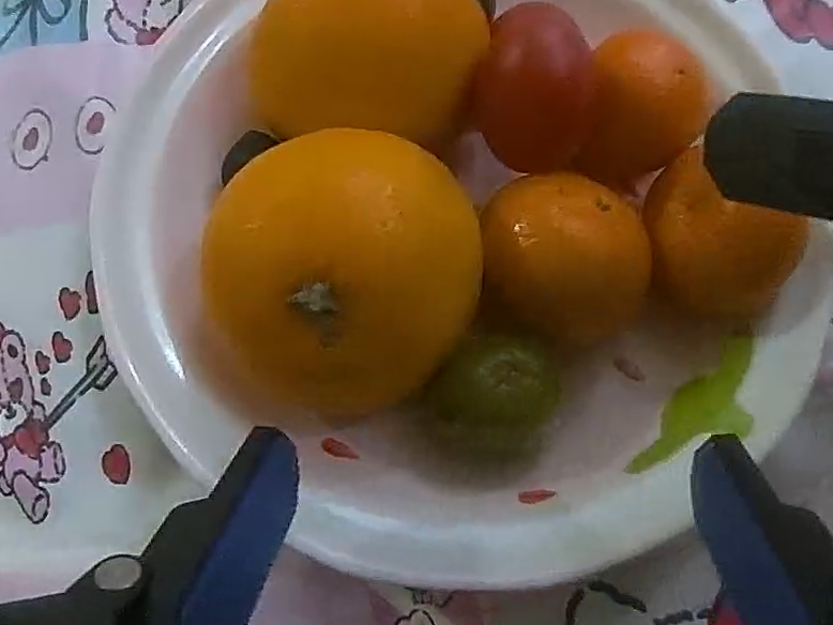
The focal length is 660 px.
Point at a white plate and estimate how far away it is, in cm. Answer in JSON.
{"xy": [383, 513], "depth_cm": 13.6}
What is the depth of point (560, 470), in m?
0.154
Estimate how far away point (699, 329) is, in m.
0.172
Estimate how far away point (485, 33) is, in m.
0.160
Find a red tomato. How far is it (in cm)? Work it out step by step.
Pixel: (532, 93)
Endpoints: (473, 87), (595, 87)
Apparent size = 595 - 473 = 122 px
True size ~ 2.9 cm
Distance = focal length * true size / apparent size = 660 * 2.9 / 122 = 15.7 cm
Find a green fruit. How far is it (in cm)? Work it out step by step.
Pixel: (490, 402)
Endpoints: (463, 451), (526, 338)
Apparent size = sqrt((526 - 463)**2 + (451 - 338)**2) = 129 px
True size ~ 3.0 cm
Distance = focal length * true size / apparent size = 660 * 3.0 / 129 = 15.3 cm
